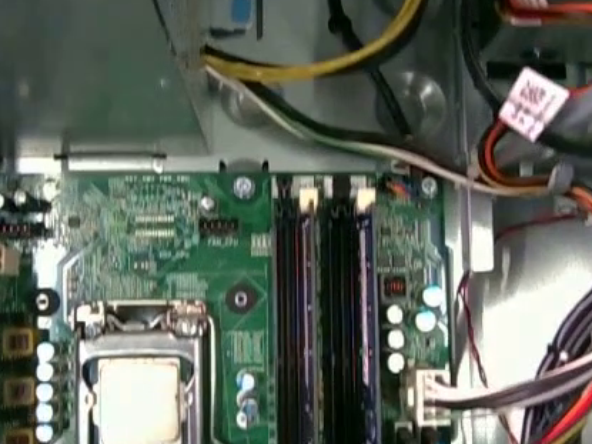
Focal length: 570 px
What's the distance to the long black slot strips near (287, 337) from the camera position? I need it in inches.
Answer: Its depth is about 8.3 inches.
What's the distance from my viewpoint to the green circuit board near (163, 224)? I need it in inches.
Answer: That's 8.6 inches.
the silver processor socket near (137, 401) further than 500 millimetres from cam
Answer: Nope.
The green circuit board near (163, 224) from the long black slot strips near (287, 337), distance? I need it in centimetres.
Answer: About 6.4 centimetres.
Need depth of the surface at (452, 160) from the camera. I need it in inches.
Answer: Its depth is about 9.3 inches.
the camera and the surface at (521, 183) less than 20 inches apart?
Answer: Yep.
